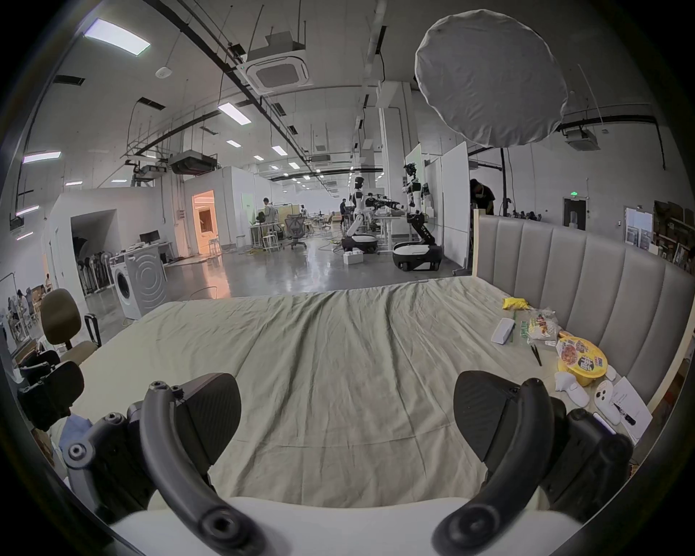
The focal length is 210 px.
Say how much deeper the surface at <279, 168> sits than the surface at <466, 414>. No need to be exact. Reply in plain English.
It's 6.7 m deeper.
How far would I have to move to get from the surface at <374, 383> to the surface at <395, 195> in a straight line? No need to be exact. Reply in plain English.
My estimate is 5.8 m.
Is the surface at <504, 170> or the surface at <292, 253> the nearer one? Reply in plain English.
The surface at <504, 170>, it seems.
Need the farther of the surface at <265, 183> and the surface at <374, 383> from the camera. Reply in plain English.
The surface at <265, 183> sits farther back.
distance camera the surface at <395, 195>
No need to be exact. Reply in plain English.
5.4 m from the camera.
